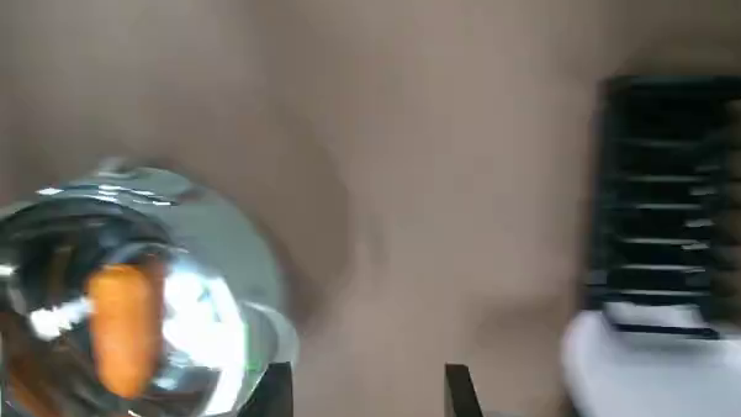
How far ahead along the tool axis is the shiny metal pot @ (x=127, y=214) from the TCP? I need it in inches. Approx. 8.8in.
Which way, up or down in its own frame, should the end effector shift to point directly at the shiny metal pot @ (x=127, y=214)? Up.
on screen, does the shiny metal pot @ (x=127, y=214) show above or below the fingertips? Above.
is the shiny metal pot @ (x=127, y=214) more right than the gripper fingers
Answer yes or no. No.
